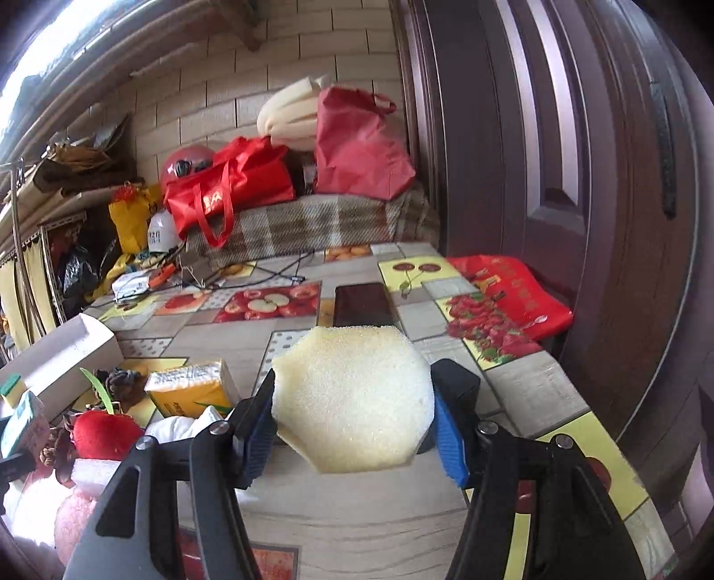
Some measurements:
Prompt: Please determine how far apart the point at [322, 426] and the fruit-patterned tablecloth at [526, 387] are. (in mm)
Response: Best guess: 192 millimetres.

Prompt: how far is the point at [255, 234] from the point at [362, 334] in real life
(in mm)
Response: roughly 691 millimetres

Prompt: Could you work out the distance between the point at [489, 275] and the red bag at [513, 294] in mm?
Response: About 93 millimetres apart.

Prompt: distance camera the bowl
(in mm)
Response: There isn't a bowl in this view.

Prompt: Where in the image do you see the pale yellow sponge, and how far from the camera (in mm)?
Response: [353, 397], 97 millimetres

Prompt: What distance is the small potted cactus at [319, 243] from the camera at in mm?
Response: I can't see the small potted cactus here.

